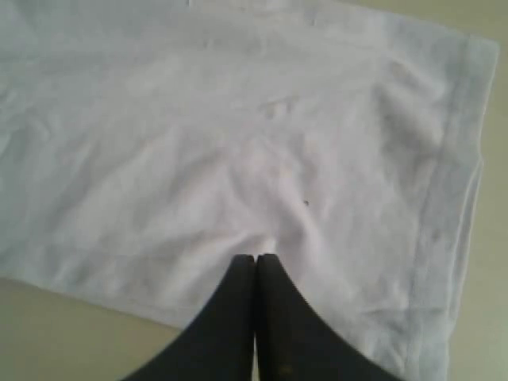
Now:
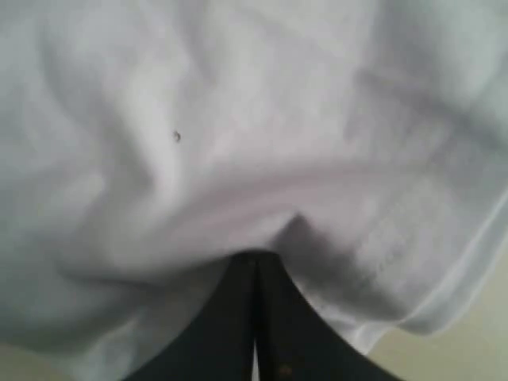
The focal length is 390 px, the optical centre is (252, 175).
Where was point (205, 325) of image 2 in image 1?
on the gripper
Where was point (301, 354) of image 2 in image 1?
on the gripper
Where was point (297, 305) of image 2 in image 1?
on the gripper
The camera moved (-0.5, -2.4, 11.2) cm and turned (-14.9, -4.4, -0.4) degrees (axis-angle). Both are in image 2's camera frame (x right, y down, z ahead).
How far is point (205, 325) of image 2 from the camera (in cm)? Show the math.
Same point in image 1: it moves with the camera, so can't triangulate
Depth: about 7.8 cm
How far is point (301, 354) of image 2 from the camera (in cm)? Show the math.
Same point in image 1: it moves with the camera, so can't triangulate
Depth: about 6.8 cm
